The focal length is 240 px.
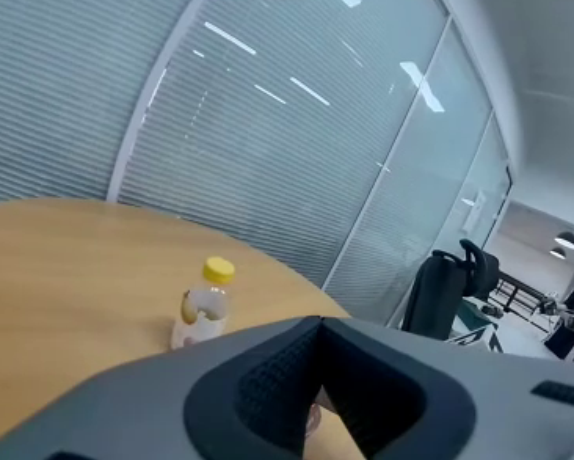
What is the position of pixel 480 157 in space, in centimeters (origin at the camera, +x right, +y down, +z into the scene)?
(179.4, -64.6, 169.6)

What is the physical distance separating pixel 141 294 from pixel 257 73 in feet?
2.498

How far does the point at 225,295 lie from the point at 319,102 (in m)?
0.847

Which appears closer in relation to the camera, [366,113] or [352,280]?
[366,113]

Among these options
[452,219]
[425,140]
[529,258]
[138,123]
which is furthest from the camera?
[529,258]

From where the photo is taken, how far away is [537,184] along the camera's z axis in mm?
2335

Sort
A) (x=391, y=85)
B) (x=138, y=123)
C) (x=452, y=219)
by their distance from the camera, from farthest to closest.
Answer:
(x=452, y=219), (x=391, y=85), (x=138, y=123)

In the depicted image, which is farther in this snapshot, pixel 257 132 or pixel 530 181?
pixel 530 181

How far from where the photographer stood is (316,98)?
2.837ft

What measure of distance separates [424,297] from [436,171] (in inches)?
48.86

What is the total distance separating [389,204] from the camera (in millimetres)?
1349

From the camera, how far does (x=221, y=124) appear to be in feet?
2.555

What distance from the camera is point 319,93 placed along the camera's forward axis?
2.820 ft

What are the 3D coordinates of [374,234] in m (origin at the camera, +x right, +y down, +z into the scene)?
(0.537, 0.036, 1.404)

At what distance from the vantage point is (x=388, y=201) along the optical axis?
132.5cm

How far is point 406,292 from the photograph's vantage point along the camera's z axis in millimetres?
2015

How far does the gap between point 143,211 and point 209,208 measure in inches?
9.35

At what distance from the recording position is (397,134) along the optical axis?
1.131 meters

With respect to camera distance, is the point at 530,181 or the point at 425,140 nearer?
the point at 425,140

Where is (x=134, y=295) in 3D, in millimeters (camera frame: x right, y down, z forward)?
(-297, 131, 428)

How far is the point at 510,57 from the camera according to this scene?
1.304 meters

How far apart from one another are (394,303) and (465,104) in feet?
5.827

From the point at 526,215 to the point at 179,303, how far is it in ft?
15.572
